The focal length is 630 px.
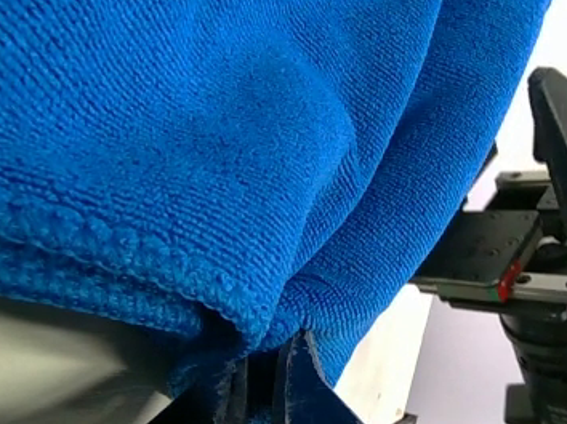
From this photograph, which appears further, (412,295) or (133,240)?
(412,295)

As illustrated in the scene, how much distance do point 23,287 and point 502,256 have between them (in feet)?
0.679

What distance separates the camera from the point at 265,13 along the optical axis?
0.129 m

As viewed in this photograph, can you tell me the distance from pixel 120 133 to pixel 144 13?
0.019 metres

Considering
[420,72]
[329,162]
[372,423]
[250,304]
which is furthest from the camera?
[372,423]

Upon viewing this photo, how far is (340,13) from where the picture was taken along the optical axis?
0.492ft

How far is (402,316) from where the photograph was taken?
448 mm

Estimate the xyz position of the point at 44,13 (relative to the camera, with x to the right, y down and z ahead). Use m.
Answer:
(-0.030, -0.025, 0.080)

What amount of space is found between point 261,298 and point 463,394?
0.641m

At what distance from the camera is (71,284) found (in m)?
0.089

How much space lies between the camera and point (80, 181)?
0.086 m

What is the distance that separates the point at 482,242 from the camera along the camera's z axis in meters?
0.262

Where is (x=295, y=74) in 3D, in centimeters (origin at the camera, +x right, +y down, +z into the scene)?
(0.3, -2.9, 13.2)

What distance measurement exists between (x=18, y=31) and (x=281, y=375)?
6.8 centimetres

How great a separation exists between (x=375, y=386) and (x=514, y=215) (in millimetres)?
178

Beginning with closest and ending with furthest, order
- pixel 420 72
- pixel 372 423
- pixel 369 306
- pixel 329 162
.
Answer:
1. pixel 329 162
2. pixel 369 306
3. pixel 420 72
4. pixel 372 423

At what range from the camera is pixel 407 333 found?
49.0 centimetres

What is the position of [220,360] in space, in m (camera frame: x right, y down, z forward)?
(-0.012, 0.028, 0.117)

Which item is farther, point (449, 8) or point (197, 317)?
point (449, 8)

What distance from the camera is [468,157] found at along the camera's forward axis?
175 mm

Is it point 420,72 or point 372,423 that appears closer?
point 420,72

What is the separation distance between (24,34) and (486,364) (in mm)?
685

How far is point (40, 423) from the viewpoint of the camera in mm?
100
